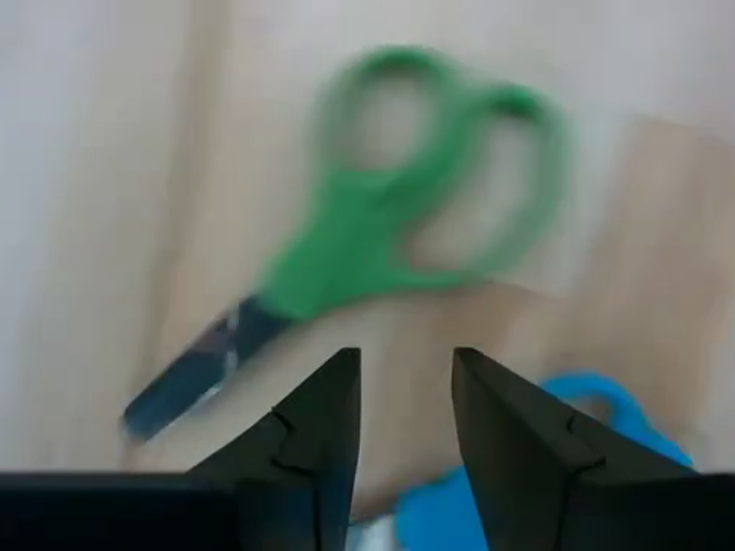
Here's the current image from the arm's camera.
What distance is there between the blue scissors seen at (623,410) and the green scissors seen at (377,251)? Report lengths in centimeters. 7.4 centimeters
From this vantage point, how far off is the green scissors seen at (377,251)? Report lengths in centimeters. 11.9 centimeters
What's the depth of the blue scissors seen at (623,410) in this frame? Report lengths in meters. 0.124 meters
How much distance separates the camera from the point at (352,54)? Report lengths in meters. 0.116 meters
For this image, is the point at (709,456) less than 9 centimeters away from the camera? no
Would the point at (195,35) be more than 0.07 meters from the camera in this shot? yes
